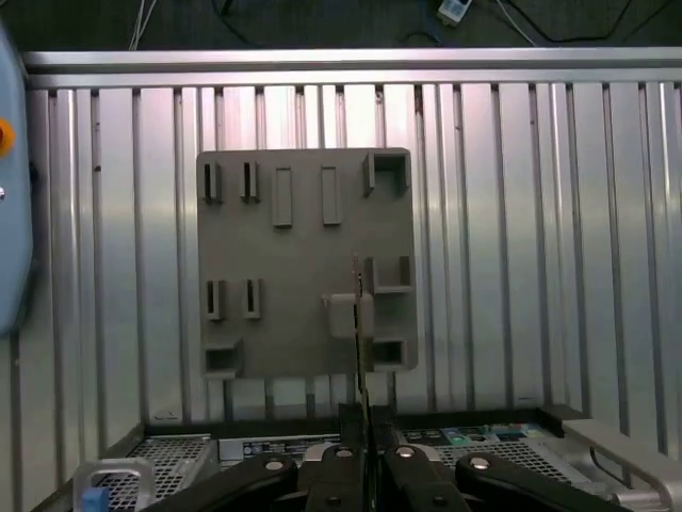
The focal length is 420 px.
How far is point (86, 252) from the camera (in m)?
0.40
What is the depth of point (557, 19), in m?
1.33
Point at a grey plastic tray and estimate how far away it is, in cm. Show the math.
Pixel: (288, 216)
Endpoints: (303, 151), (310, 375)
Size in pixels = sqrt((310 - 303)^2 + (375 - 151)^2) = 224 px
Real size ≈ 21.6 cm
Depth = focal length * real size / size in pixels = 420 * 21.6 / 224 = 40.5 cm
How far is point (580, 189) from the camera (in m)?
0.43
